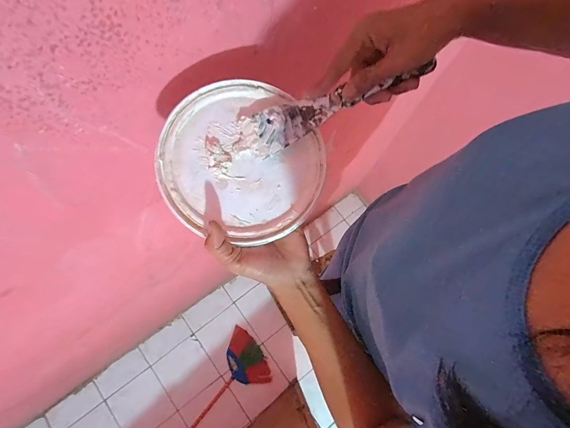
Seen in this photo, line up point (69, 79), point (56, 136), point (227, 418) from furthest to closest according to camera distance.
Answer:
point (227, 418)
point (56, 136)
point (69, 79)

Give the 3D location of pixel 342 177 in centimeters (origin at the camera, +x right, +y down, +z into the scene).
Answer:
(37.5, -24.3, 208.1)

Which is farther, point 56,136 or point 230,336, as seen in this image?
point 230,336

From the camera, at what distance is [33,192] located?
40.0cm

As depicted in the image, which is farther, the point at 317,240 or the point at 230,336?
the point at 317,240

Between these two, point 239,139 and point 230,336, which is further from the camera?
point 230,336

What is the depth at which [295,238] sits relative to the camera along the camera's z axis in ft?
1.12

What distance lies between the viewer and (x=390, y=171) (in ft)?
6.22

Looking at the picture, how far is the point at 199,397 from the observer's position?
197.2cm

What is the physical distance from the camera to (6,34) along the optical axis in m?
0.24

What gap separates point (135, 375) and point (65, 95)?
6.938 ft

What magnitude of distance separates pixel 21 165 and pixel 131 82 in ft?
0.50

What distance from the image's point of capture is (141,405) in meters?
1.92

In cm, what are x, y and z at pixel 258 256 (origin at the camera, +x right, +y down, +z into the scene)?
(-2.8, 4.4, 33.0)

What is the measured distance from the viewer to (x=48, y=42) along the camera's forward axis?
0.864 ft

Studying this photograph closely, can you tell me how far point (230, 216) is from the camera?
0.34 meters

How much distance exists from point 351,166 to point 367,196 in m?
0.26

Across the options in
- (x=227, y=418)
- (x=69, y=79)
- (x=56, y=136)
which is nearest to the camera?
(x=69, y=79)

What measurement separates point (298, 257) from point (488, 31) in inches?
11.67

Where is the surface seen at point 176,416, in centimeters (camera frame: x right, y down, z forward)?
(-65.4, 122.3, 191.5)

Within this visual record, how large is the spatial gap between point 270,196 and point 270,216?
0.02 meters

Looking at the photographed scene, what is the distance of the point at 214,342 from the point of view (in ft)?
6.68

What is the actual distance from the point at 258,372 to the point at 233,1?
207.3cm
